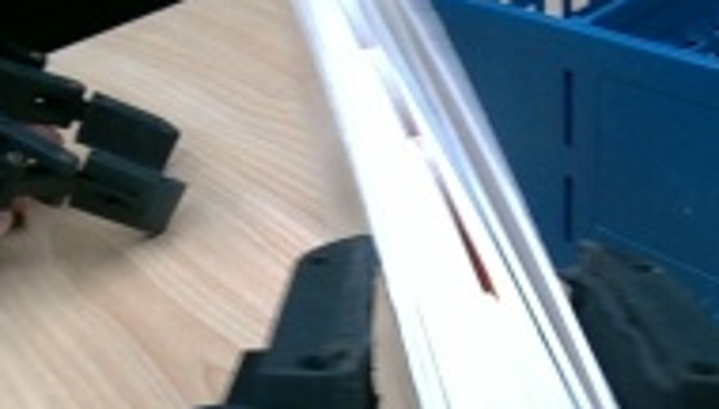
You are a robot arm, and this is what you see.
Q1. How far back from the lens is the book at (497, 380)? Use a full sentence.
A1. In camera coordinates, the book at (497, 380) has a depth of 8.4 cm.

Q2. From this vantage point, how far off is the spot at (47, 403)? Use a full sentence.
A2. The spot at (47, 403) has a depth from the camera of 26.8 cm.

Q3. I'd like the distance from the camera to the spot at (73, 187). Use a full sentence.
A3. The camera is separated from the spot at (73, 187) by 30.9 cm.

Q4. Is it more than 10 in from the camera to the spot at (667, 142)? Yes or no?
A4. no

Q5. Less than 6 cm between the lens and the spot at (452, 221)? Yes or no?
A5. no

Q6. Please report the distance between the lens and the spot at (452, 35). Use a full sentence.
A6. The z-distance from the camera to the spot at (452, 35) is 26.6 cm.

